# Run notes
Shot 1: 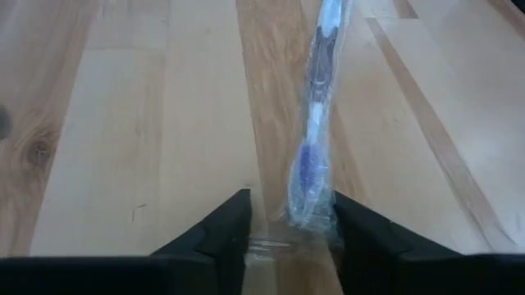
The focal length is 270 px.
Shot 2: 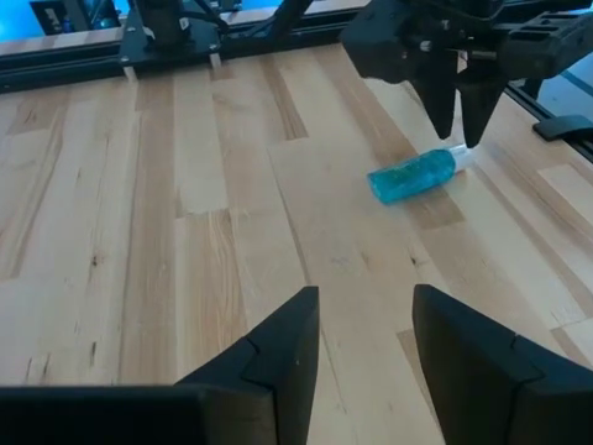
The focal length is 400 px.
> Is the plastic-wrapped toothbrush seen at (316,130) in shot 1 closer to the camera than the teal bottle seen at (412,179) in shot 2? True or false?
True.
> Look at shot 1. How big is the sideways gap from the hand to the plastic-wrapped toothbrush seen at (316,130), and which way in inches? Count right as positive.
+0.6
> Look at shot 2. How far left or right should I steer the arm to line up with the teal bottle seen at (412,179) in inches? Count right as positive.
+2.0
